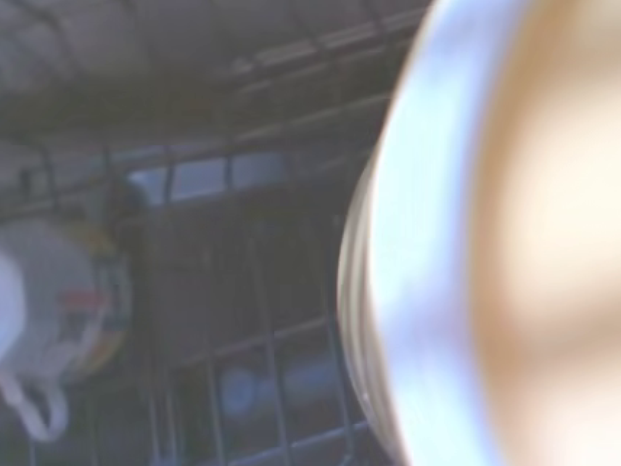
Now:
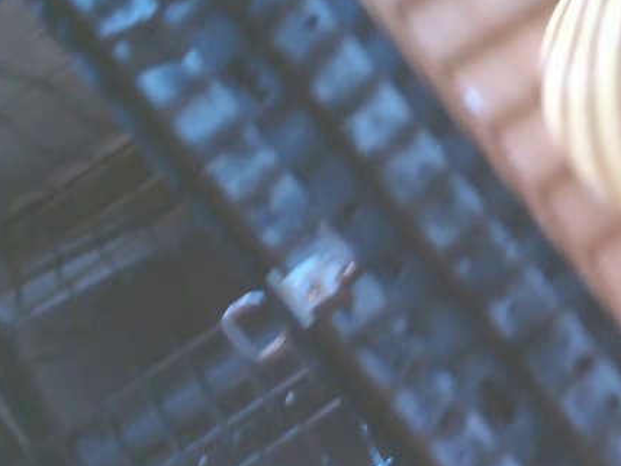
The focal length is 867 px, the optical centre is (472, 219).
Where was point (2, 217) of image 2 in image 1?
[238, 76]
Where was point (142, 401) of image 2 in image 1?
[325, 339]
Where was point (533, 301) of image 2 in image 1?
out of view
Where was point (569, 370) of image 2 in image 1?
out of view
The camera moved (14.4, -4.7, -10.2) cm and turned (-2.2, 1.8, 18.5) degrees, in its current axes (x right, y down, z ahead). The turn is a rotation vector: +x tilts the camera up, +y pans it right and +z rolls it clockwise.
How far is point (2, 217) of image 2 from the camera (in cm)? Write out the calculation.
In image 1: (238, 76)
Lens distortion: small
Without the rotation = (238, 76) rotated by (2.2, -1.8, -18.5) degrees = (168, 128)
Parallax in x = 168 - 2 = 166 px
Pixels from centre = 168 - 472 = -304 px
Depth = (focal length * move right - pixels from centre * move ahead) / parallax = (867 * 14.4 - (-304) * (-10.2)) / 166 = (12484.8 - 3100.8) / 166 = 9384 / 166 = 56.5 cm
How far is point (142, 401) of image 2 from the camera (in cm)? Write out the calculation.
In image 1: (325, 339)
Lens distortion: small
Without the rotation = (325, 339) rotated by (2.2, -1.8, -18.5) degrees = (339, 351)
Parallax in x = 339 - 142 = 197 px
Pixels from centre = 339 - 472 = -133 px
Depth = (focal length * move right - pixels from centre * move ahead) / parallax = (867 * 14.4 - (-133) * (-10.2)) / 197 = (12484.8 - 1356.6) / 197 = 11128.2 / 197 = 56.5 cm
